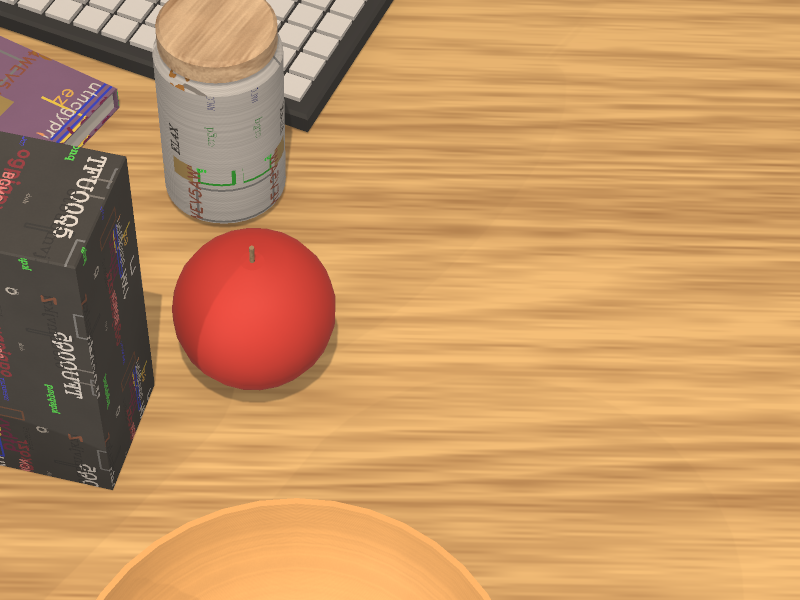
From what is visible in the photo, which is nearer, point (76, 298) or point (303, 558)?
point (76, 298)

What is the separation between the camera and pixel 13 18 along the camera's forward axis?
104.6cm

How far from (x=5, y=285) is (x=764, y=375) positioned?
402mm

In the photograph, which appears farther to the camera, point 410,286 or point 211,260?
point 410,286

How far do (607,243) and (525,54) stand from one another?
0.505ft

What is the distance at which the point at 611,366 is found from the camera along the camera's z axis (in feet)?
3.011

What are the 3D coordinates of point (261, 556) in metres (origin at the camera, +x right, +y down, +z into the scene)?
(-0.064, 0.119, 0.810)

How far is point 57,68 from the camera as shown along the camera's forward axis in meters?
1.016

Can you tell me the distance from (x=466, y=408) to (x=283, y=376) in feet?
0.324

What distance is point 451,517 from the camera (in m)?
0.857

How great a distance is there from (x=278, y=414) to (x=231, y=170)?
0.444ft

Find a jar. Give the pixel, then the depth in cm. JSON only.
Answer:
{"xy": [220, 107], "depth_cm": 89.0}

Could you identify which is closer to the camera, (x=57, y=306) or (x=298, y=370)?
(x=57, y=306)

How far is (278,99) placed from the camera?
91.6 centimetres

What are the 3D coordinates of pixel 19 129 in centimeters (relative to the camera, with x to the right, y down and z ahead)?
(-21.4, -9.6, 98.4)

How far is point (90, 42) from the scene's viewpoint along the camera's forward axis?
1034 millimetres

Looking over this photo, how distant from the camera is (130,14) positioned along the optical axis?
41.16 inches

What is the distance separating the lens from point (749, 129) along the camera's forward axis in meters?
1.029
